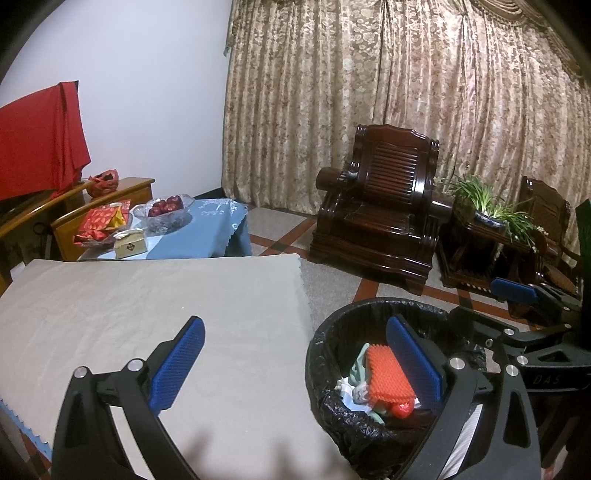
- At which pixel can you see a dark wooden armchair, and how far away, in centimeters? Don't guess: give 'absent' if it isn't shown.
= [377, 222], 134 centimeters
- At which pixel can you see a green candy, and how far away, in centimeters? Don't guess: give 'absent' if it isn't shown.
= absent
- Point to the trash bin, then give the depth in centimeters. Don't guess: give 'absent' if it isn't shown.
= [325, 347], 36 centimeters
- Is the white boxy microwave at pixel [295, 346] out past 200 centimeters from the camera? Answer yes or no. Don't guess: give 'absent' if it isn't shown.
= absent
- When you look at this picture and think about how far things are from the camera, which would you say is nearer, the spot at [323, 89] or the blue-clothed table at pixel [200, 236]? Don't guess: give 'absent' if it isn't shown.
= blue-clothed table at pixel [200, 236]
